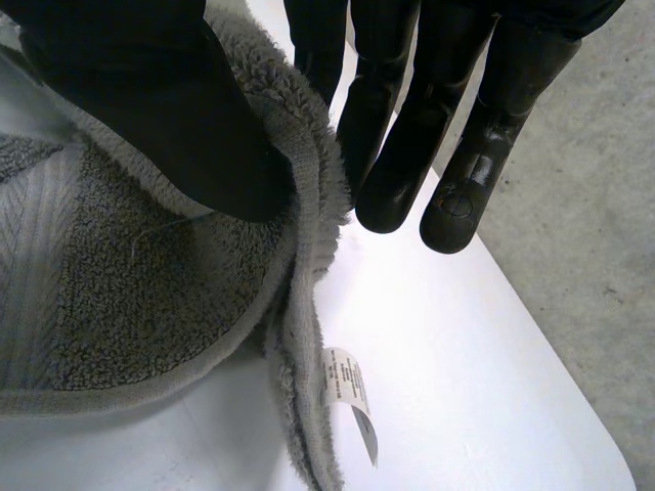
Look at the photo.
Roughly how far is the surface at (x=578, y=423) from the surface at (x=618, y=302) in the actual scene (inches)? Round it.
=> 7 inches
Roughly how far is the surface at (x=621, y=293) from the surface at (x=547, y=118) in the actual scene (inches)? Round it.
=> 10 inches
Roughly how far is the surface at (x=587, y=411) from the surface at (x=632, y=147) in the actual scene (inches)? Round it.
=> 14 inches
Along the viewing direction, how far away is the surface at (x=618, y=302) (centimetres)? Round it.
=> 54 centimetres
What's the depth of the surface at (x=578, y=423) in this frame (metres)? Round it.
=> 0.52 metres
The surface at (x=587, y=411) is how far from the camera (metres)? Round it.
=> 0.57 metres
